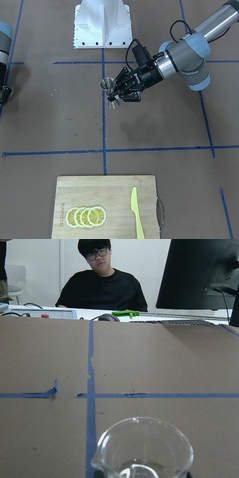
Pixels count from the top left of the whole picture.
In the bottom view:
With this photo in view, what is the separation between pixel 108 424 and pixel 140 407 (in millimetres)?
50

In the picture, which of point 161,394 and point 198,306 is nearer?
point 161,394

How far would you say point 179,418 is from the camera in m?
0.266

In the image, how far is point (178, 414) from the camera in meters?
0.274

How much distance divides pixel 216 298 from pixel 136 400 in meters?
0.664

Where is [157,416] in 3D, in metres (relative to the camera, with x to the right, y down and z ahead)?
(0.044, 0.067, 0.267)

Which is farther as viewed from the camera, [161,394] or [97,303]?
[97,303]

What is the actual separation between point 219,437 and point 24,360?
0.307 meters

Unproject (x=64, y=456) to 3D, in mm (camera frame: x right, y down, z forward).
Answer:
(-48, 86, 204)

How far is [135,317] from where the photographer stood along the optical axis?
3.995 feet

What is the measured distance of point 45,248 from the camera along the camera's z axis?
2250 mm

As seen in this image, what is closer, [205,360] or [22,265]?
[205,360]

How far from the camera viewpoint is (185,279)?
718mm

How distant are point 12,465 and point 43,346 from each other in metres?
0.283

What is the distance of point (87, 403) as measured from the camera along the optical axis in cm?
28.2

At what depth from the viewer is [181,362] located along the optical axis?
42.5 centimetres

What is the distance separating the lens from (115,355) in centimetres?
43.4
